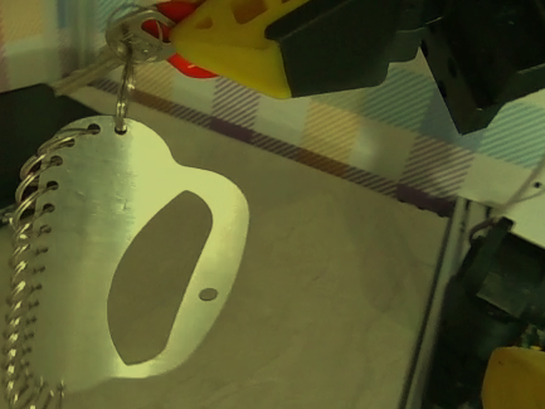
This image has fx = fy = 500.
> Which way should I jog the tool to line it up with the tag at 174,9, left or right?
left
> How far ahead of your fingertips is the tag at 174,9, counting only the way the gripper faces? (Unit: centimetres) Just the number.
8.4
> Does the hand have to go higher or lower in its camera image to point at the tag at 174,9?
up
